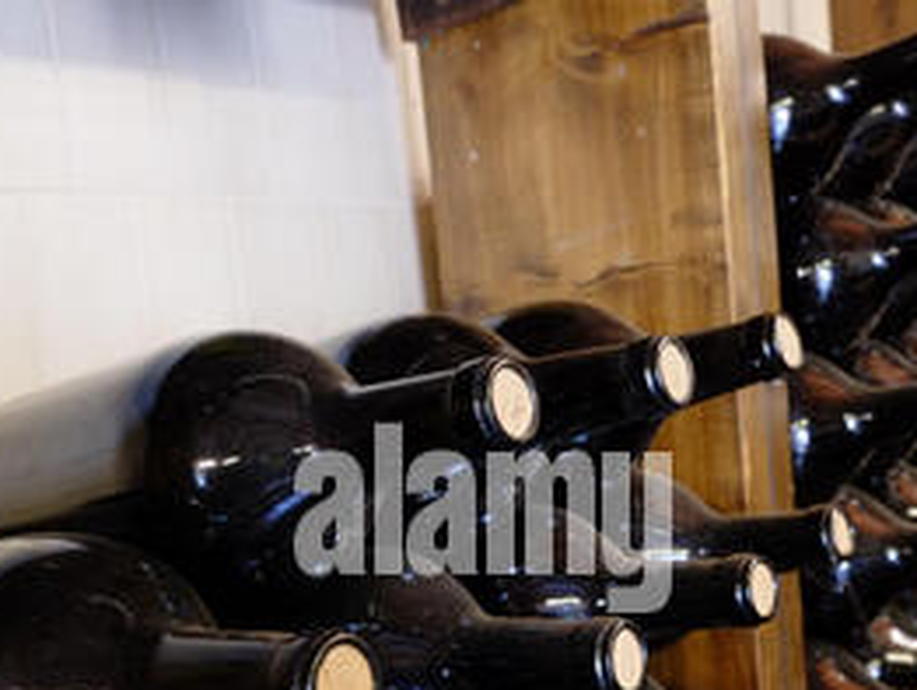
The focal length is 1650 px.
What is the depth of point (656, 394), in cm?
58.5
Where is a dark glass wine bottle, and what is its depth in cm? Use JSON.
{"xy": [190, 450], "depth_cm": 57.4}
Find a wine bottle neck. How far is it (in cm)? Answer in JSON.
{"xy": [260, 688], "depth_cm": 47.0}
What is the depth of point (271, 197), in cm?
92.8
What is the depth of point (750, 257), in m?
0.863
